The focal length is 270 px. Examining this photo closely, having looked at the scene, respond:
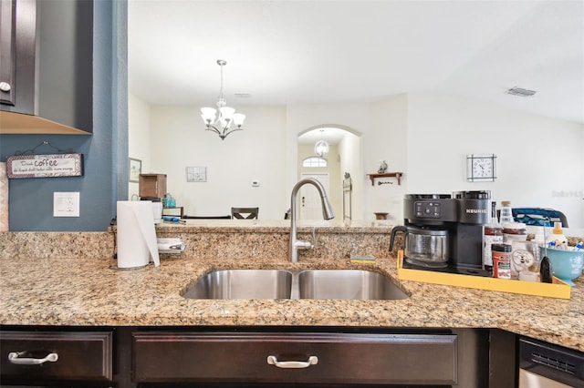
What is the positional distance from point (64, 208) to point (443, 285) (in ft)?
5.33

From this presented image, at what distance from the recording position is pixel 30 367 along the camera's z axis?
68 cm

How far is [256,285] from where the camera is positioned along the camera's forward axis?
1150 millimetres

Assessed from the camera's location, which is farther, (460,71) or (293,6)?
(460,71)

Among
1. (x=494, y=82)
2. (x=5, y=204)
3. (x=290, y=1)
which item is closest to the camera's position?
(x=5, y=204)

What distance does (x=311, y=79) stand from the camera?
13.2 ft

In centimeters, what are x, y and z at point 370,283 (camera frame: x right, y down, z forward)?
(33, 38, 112)

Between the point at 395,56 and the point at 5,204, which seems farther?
the point at 395,56

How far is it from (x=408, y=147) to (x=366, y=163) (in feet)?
2.79

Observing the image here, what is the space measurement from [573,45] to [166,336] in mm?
4581

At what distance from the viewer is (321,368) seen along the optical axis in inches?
26.5

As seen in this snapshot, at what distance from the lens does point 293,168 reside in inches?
199

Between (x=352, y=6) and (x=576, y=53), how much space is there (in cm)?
279

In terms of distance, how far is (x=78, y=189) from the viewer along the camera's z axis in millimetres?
1258

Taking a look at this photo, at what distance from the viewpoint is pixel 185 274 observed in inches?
39.4

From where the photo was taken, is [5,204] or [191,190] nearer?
[5,204]

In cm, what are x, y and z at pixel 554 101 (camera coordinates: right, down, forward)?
(418, -147, 428)

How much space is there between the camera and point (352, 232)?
1.26 metres

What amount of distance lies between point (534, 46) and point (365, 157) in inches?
104

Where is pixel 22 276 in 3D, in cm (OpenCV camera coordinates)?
(-95, 29, 95)

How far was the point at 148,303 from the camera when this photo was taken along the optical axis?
72cm

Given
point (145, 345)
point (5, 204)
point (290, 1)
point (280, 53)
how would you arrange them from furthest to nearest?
point (280, 53) → point (290, 1) → point (5, 204) → point (145, 345)

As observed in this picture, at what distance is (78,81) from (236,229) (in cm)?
94
